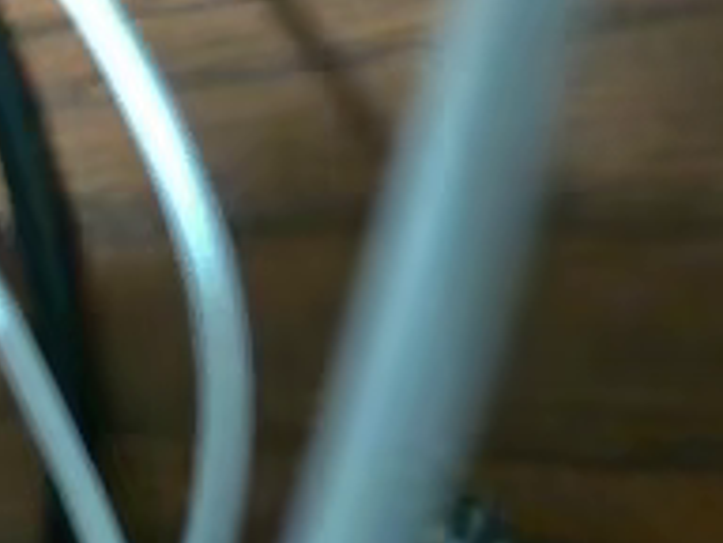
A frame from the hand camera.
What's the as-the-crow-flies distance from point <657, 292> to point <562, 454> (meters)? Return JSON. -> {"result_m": 0.015}
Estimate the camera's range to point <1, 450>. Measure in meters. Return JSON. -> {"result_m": 0.113}
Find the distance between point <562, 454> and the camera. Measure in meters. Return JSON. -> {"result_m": 0.103}
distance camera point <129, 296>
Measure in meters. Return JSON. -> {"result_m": 0.113}
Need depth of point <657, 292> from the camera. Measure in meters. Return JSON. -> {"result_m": 0.103}
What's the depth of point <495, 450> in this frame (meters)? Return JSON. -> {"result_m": 0.104}
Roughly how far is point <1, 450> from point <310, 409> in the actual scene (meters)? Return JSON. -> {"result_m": 0.030}
